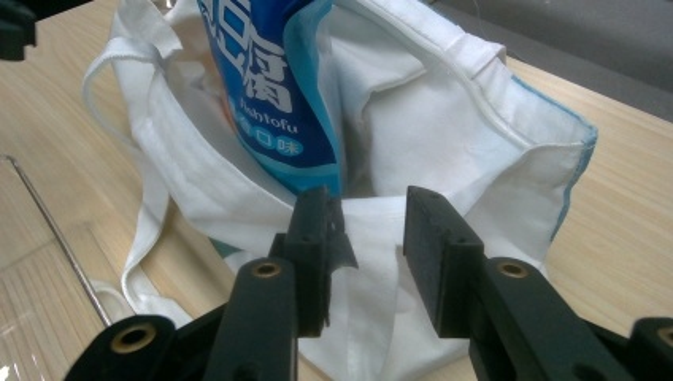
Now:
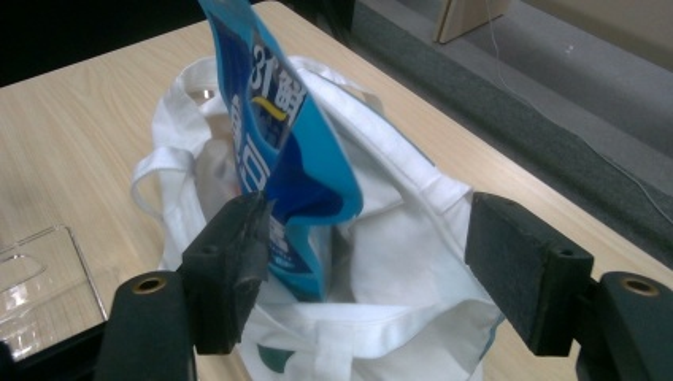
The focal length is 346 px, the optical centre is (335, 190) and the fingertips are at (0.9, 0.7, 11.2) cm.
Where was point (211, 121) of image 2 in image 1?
[180, 32]
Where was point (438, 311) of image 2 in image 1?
[486, 185]
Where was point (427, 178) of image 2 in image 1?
[451, 37]
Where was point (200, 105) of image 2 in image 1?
[164, 14]
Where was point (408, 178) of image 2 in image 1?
[427, 38]
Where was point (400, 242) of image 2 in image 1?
[428, 119]
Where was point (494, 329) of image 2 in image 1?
[569, 189]
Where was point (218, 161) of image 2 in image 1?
[195, 77]
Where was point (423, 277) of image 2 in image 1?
[460, 162]
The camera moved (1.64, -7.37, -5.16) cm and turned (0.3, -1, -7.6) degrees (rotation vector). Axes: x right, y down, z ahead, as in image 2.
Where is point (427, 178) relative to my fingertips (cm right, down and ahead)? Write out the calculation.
Same point in image 1: (451, 37)
Lens distortion: small
Without the rotation = (451, 37) rotated by (-0.3, 1, 7.6) degrees = (477, 55)
Parallax in y = 55 - 178 = -123 px
Pixels from centre = 55 - 190 = -135 px
Depth = (focal length * move down - pixels from centre * move ahead) / parallax = (346 * (-7.37) - (-135) * (-5.16)) / (-123) = (-2550.02 - 696.6) / (-123) = -3246.62 / (-123) = 26.4 cm
Right of the camera = (x - centre x) * depth / focal length = (427 - 335) * 26.4 / 346 = 7.0 cm
Down from the camera = (y - centre y) * depth / focal length = (178 - 190) * 26.4 / 346 = -0.9 cm
Offset = (right, down, depth) - fingertips = (7.0, -0.9, 26.4) - (0.9, 0.7, 11.2) = (6.1, -1.6, 15.2) cm
Would the fingertips close on that exact spot? no
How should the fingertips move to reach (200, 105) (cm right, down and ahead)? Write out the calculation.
Same point in image 1: (164, 14)
Lens distortion: small
Without the rotation = (164, 14) rotated by (-0.3, 1, 7.6) degrees = (196, -3)
Parallax in y = -3 - 105 = -108 px
Pixels from centre = -3 - 190 = -193 px
Depth = (focal length * move down - pixels from centre * move ahead) / parallax = (346 * (-7.37) - (-193) * (-5.16)) / (-108) = (-2550.02 - 995.88) / (-108) = -3545.9 / (-108) = 32.8 cm
Right of the camera = (x - centre x) * depth / focal length = (200 - 335) * 32.8 / 346 = -12.8 cm
Down from the camera = (y - centre y) * depth / focal length = (105 - 190) * 32.8 / 346 = -8.1 cm
Offset = (right, down, depth) - fingertips = (-12.8, -8.1, 32.8) - (0.9, 0.7, 11.2) = (-13.7, -8.8, 21.6) cm
Would the fingertips close on that exact spot? no
